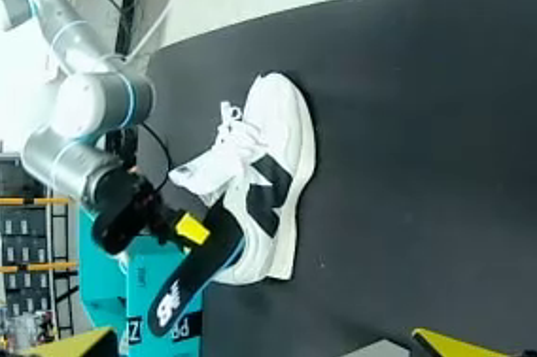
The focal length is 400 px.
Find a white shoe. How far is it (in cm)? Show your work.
Pixel: (259, 163)
Opposite edges: (173, 179), (309, 179)
Apparent size = 309 − 173 = 136 px
Real size ≈ 17.0 cm
Distance = focal length × real size ÷ apparent size = 400 × 17.0 ÷ 136 = 50.0 cm
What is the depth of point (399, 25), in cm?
40.3
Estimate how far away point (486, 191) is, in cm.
33.4
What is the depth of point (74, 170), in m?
0.55
